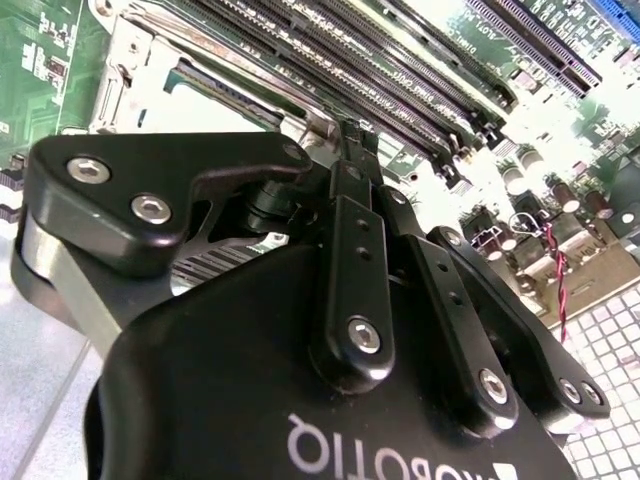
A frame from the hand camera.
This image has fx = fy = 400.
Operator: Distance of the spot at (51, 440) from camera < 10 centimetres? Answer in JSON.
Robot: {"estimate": false}
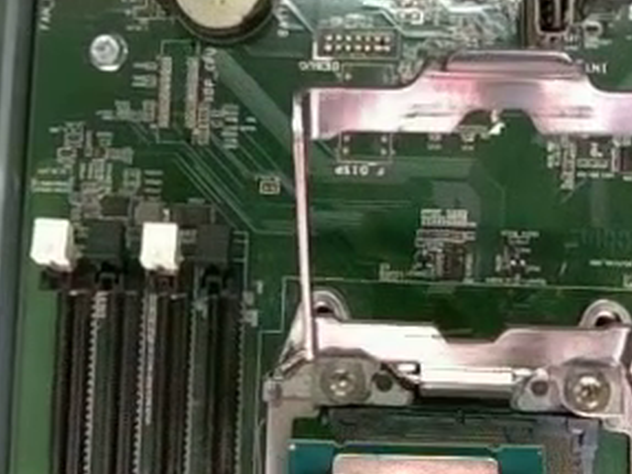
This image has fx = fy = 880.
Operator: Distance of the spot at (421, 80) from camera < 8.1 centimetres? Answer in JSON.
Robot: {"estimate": false}
